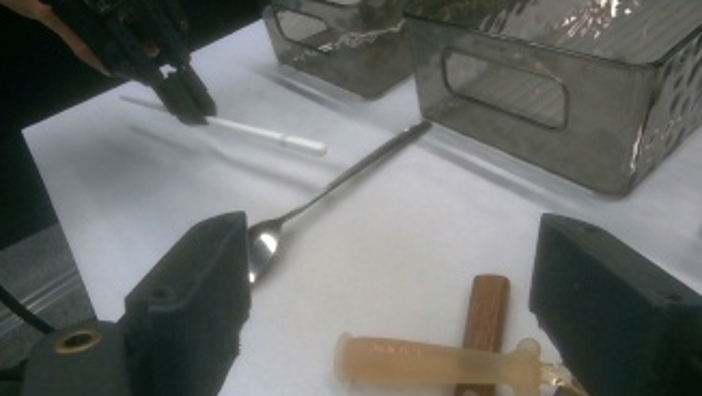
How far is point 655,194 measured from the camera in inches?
9.51

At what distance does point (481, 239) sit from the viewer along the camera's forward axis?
0.798ft

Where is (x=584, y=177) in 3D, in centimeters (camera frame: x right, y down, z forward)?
(12.4, -1.1, 24.9)

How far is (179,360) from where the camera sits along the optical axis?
0.216 ft

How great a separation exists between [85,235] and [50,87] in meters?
1.090

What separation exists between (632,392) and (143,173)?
1.190 feet

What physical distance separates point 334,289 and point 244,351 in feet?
0.175

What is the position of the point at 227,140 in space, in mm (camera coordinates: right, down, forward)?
(-99, -45, 375)

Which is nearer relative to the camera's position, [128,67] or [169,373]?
[169,373]

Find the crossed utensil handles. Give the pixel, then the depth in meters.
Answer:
(474, 373), 0.171 meters

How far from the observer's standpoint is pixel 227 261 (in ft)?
0.271

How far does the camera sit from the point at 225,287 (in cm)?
8.1

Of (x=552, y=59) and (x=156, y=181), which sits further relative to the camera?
(x=156, y=181)

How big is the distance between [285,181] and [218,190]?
4.9 cm

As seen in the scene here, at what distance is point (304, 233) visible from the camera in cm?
27.5

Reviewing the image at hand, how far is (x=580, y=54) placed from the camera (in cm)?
21.0

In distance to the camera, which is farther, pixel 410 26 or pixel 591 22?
pixel 591 22

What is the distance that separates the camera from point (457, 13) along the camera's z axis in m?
0.322
